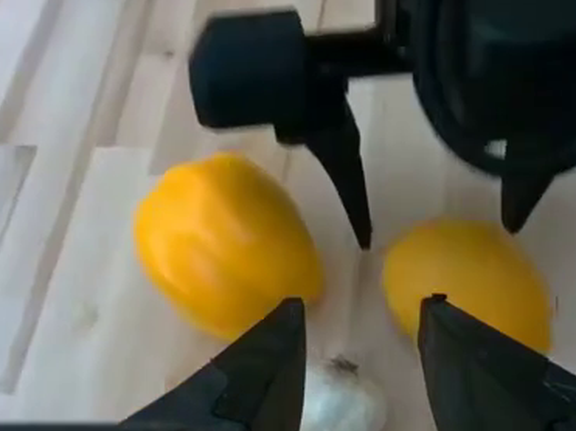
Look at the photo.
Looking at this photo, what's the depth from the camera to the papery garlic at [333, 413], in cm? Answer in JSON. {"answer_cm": 19}
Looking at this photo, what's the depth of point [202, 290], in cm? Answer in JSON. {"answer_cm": 21}
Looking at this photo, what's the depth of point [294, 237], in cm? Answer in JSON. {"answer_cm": 21}
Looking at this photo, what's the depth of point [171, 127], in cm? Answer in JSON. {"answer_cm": 33}
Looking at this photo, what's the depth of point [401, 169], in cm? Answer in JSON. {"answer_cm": 28}
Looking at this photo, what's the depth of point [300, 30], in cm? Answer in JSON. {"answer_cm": 16}
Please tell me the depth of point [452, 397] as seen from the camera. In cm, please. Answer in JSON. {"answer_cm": 8}
